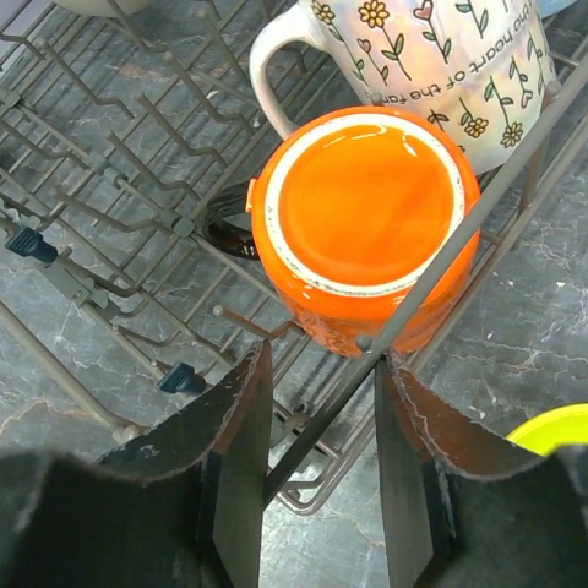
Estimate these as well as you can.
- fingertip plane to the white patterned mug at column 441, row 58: 0.124 m.
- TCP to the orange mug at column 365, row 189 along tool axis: 0.072 m.
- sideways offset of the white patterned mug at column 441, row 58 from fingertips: Right 0.046 m.
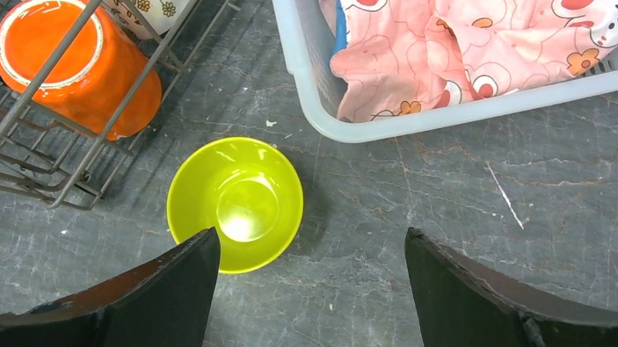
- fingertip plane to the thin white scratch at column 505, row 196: 0.136 m.
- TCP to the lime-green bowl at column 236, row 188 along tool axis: 0.146 m.
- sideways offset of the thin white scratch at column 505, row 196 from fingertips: Right 0.176 m.
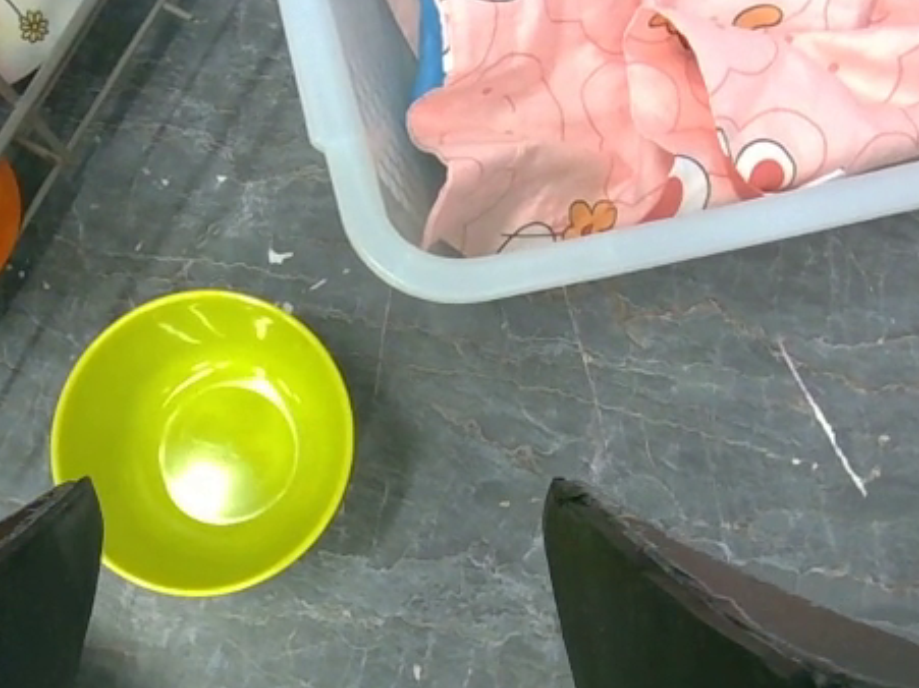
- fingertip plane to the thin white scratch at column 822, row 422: 0.130 m.
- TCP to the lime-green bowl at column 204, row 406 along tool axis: 0.148 m.
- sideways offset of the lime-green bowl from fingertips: Left 0.051 m.
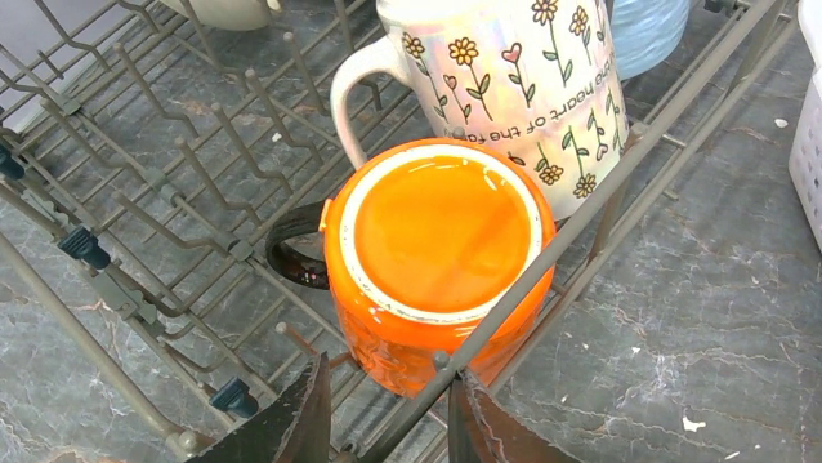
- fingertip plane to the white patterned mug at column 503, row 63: 0.128 m.
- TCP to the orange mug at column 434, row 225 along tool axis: 0.069 m.
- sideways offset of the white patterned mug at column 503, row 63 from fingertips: Right 0.043 m.
